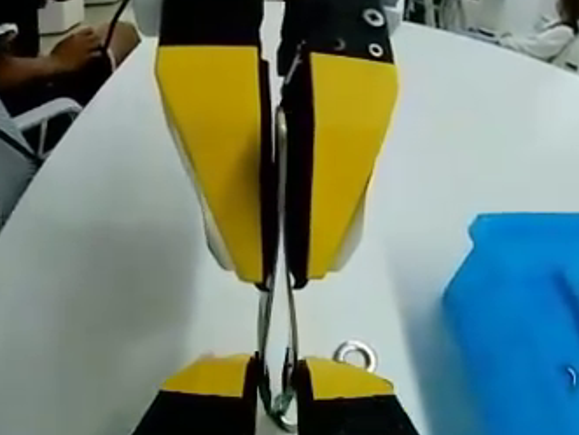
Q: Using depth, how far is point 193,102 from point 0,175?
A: around 22.3 centimetres
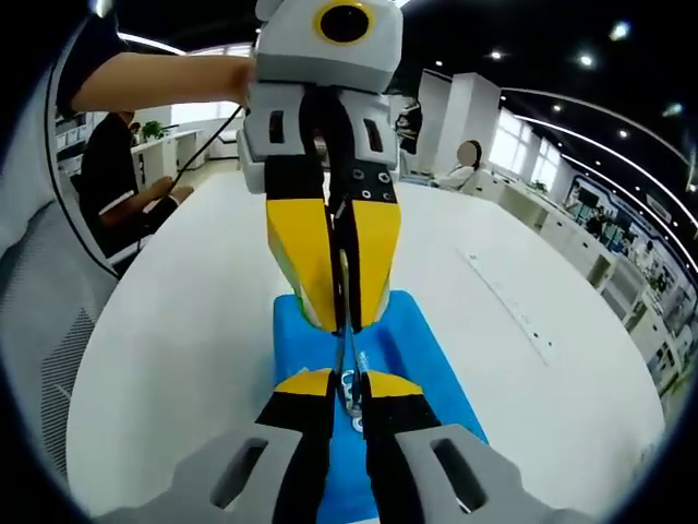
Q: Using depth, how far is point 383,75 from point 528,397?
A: around 32.2 centimetres
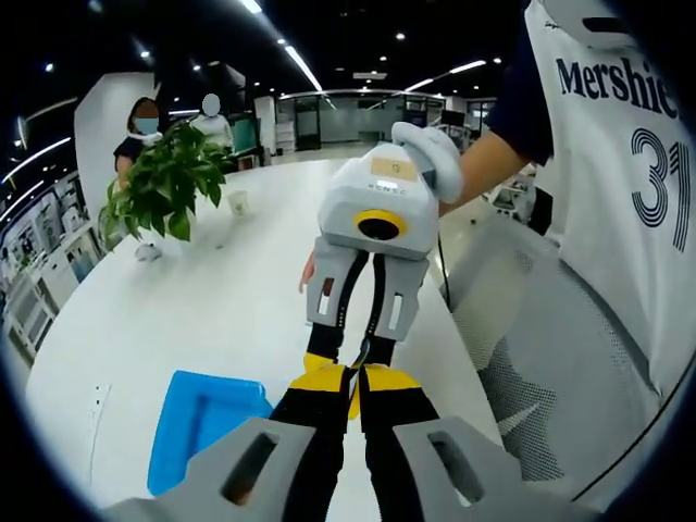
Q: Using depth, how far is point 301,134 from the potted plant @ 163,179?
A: around 611.8 centimetres
